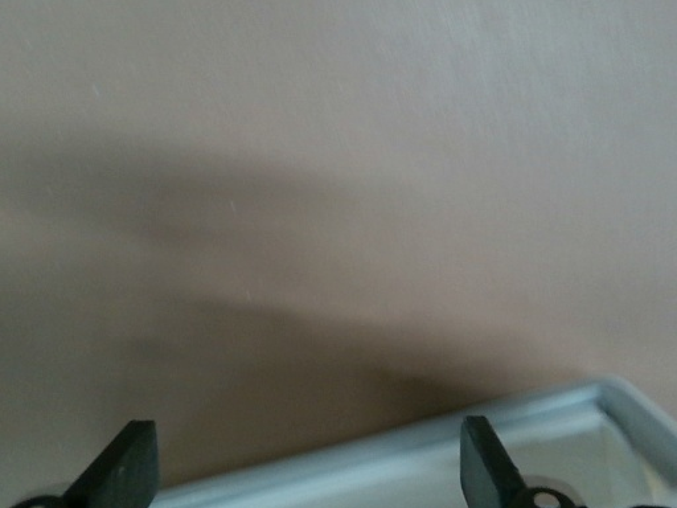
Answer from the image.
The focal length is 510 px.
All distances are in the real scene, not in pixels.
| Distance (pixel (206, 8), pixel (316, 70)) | 5 centimeters |
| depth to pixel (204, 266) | 25 centimeters |
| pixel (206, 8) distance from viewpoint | 21 centimeters |
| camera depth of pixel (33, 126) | 23 centimeters |
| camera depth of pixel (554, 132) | 23 centimeters |
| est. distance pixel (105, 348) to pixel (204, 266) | 7 centimeters |
